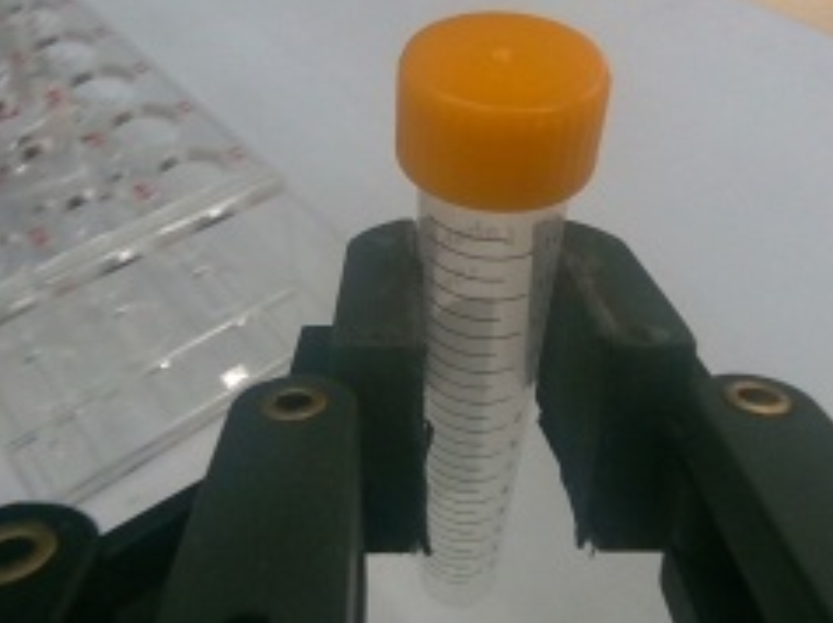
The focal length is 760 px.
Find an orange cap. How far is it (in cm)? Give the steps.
Location: (502, 82)
Endpoints: (400, 112), (603, 112)
Span in the image = 603 − 400 = 203 px
Actual span ≈ 1.8 cm
Depth = focal length × actual span ÷ span in the image = 760 × 1.8 ÷ 203 = 6.7 cm
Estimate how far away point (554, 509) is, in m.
0.200
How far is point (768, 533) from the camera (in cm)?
5.7
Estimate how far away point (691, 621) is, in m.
0.076
